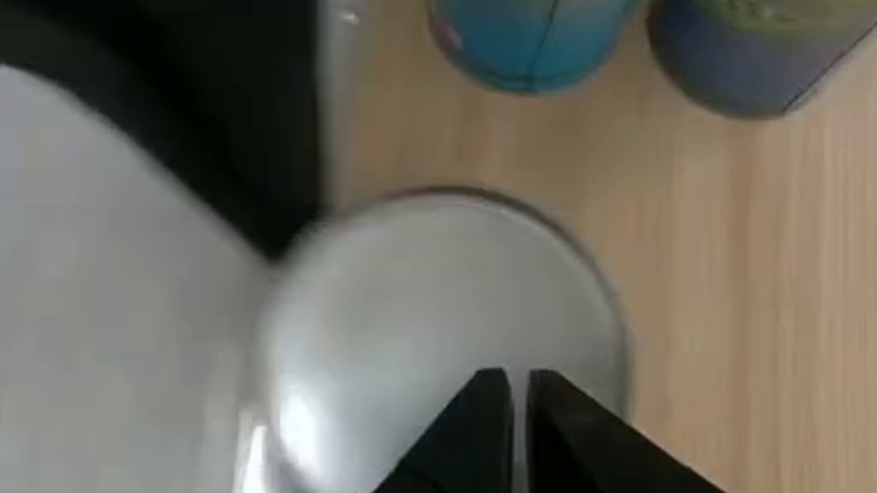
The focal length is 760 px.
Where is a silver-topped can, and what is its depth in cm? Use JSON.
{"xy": [417, 311], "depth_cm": 14.0}
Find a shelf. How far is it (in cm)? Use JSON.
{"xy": [769, 334], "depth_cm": 23.8}
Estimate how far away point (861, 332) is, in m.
0.240
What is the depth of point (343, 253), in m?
0.139
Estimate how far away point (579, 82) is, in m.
0.251
